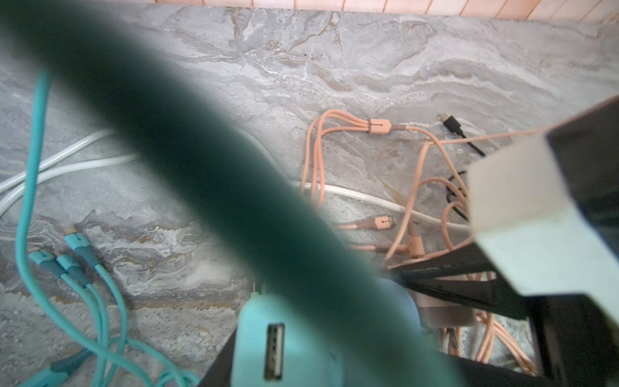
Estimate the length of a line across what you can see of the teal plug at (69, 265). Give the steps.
Actual size ≈ 3.1 cm
Edge pixels: (60, 255), (88, 284)
Size in the image = sqrt((88 - 60)^2 + (284 - 255)^2) = 40 px
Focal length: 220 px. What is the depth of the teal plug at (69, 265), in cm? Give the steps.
Distance from the camera = focal length * actual size / size in the image = 220 * 3.1 / 40 = 17.1 cm
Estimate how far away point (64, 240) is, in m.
0.175
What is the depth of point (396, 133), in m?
0.247
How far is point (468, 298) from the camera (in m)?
0.143
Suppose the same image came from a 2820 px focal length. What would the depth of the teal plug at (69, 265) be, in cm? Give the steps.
Distance from the camera = focal length * actual size / size in the image = 2820 * 3.1 / 40 = 218.6 cm
